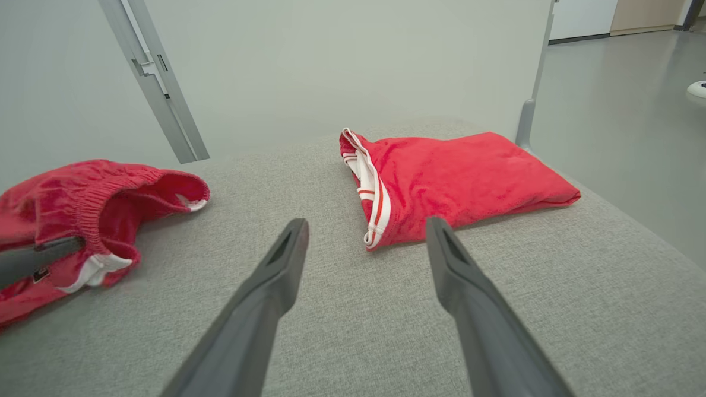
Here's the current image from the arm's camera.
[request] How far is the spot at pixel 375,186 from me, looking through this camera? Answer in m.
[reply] I'd estimate 0.285 m.
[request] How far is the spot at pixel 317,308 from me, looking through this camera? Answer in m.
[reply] I'd estimate 0.217 m.
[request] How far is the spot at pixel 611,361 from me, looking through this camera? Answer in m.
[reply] I'd estimate 0.175 m.
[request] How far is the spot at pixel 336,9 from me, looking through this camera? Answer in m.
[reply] I'd estimate 0.659 m.
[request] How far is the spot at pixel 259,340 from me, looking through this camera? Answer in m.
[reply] I'd estimate 0.067 m.
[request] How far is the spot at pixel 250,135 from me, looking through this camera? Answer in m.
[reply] I'd estimate 0.764 m.
